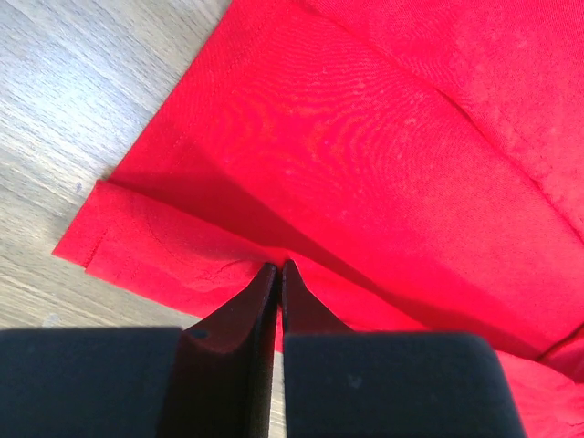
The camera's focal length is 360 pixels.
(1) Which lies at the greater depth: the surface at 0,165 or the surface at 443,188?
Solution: surface at 443,188
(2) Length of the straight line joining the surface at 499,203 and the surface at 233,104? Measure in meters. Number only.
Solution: 0.165
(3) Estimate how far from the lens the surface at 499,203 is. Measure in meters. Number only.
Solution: 0.212
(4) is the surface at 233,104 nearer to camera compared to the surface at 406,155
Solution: yes
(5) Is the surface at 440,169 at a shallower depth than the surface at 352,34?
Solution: no
